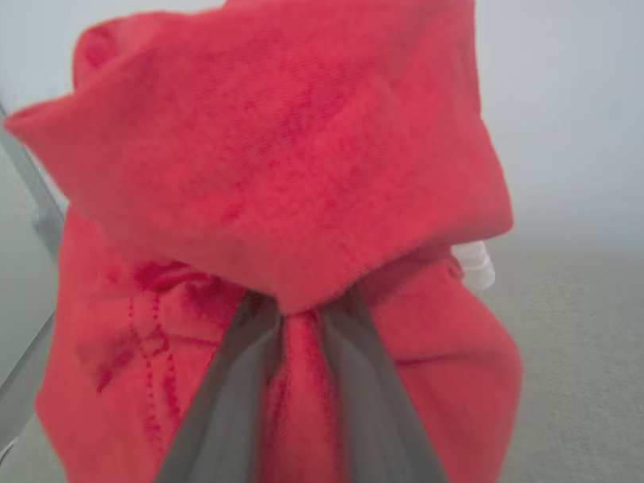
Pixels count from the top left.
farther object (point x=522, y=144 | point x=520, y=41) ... Point x=522, y=144.
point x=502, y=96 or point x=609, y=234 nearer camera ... Point x=502, y=96.
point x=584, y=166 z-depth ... 45.9 centimeters.
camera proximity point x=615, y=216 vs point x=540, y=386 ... Point x=540, y=386.
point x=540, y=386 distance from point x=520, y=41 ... 33.3 centimeters.
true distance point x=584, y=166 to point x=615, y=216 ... 9.1 centimeters.
